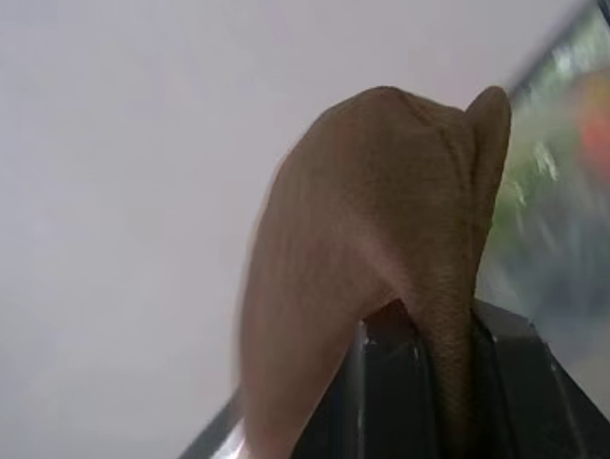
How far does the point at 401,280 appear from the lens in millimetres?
82

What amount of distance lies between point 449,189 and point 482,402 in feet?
0.10

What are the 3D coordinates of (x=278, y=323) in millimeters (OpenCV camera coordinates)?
(-5, 17, 120)

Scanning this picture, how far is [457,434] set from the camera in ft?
0.22

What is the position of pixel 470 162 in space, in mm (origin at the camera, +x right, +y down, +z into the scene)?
(23, -9, 90)

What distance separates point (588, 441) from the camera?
0.199 feet

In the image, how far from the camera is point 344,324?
98 mm

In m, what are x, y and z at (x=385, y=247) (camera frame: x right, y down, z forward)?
(0.010, 0.002, 0.085)

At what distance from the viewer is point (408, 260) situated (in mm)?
82

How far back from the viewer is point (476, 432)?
6.7 centimetres

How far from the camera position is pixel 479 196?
8.8 centimetres

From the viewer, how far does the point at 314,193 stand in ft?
0.34

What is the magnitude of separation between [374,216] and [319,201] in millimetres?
17

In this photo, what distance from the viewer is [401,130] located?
94 mm
